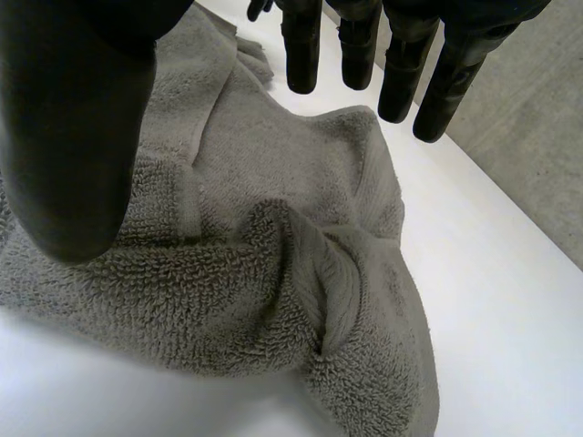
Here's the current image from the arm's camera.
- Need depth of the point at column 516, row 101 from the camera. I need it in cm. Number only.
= 59.0
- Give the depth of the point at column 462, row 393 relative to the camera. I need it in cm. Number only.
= 25.5
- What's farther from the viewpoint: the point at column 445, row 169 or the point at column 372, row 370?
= point at column 445, row 169
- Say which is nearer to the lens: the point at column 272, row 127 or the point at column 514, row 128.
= point at column 272, row 127
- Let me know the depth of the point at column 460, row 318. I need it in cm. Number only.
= 30.9
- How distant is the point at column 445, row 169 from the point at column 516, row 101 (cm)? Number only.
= 19.3
